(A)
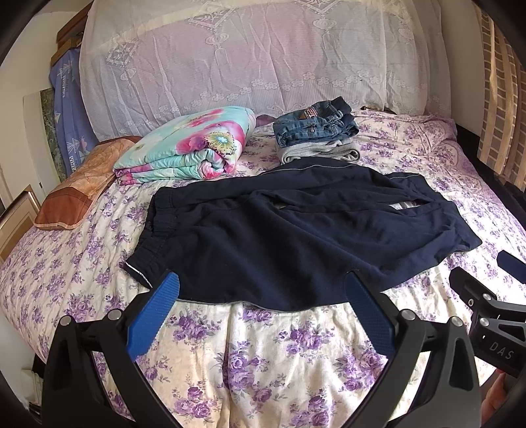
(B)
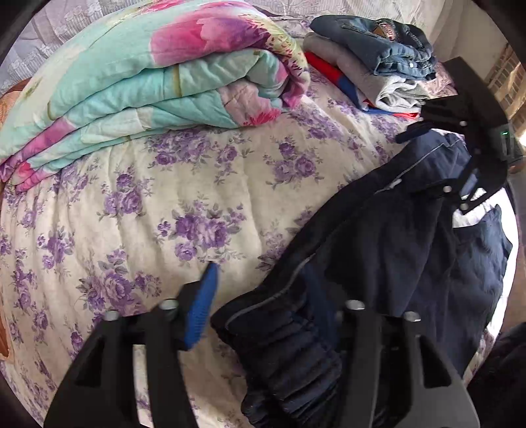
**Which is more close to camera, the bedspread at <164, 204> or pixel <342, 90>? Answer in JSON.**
{"answer": "bedspread at <164, 204>"}

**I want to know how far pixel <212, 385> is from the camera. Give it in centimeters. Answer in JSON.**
{"answer_cm": 10.5}

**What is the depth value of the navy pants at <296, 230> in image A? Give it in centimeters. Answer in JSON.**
{"answer_cm": 31.7}

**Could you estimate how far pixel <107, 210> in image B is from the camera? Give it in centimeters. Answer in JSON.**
{"answer_cm": 13.8}

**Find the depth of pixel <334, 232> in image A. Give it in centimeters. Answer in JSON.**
{"answer_cm": 34.3}

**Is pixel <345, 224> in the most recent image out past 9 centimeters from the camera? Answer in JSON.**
{"answer": true}

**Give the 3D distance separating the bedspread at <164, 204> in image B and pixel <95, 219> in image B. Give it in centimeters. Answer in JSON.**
{"answer_cm": 7.0}

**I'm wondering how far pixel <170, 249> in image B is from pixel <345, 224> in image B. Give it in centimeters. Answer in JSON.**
{"answer_cm": 13.4}

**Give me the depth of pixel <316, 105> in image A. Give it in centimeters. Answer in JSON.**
{"answer_cm": 52.1}

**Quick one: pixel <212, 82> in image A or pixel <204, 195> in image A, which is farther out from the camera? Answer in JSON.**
{"answer": "pixel <212, 82> in image A"}

